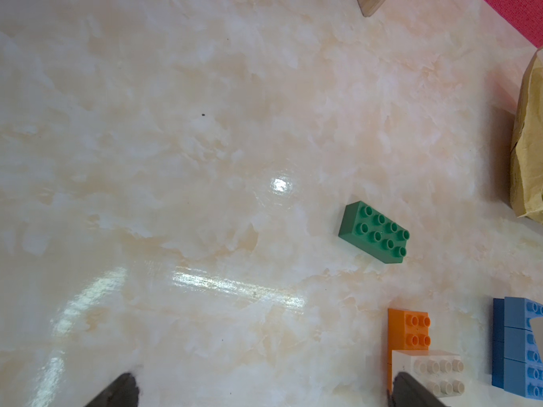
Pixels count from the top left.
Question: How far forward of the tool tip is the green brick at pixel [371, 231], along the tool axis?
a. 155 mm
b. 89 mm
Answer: a.

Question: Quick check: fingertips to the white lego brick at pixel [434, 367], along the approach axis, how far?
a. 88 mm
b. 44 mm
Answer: a.

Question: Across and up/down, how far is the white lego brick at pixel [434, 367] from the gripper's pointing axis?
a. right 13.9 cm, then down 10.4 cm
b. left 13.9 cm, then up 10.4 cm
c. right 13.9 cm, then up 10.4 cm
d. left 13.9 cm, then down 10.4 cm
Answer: a.

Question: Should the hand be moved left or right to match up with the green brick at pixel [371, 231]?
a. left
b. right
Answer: b.

